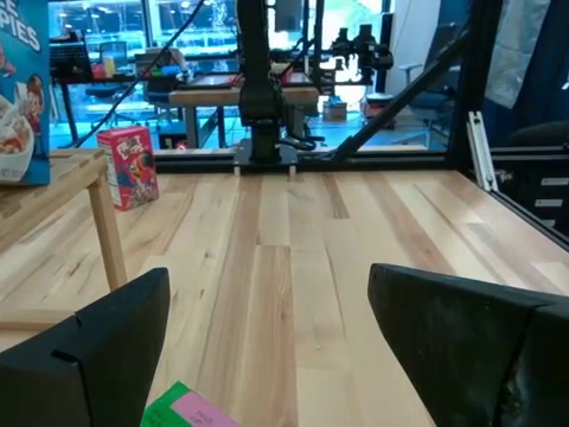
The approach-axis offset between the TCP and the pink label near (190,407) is 17 mm.
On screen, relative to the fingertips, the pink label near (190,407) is lower.
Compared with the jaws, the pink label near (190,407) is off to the left.
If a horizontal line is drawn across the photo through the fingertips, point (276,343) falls below it.
